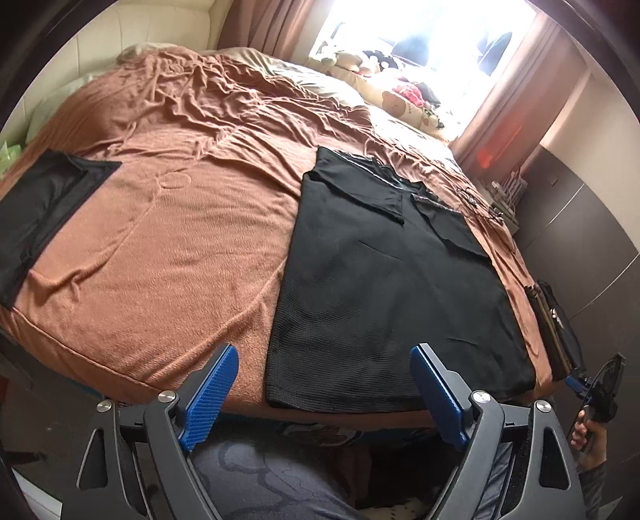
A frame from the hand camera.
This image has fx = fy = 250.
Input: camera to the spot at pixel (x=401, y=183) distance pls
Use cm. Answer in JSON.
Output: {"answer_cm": 65.8}
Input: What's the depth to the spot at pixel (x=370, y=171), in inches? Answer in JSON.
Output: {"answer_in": 23.1}
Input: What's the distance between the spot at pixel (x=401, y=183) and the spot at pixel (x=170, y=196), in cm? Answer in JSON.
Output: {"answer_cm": 60.5}
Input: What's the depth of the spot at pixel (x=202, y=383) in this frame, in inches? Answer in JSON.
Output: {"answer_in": 3.1}
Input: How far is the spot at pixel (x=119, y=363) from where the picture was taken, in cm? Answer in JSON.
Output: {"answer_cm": 14.6}
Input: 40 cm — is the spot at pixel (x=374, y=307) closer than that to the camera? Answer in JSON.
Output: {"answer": true}
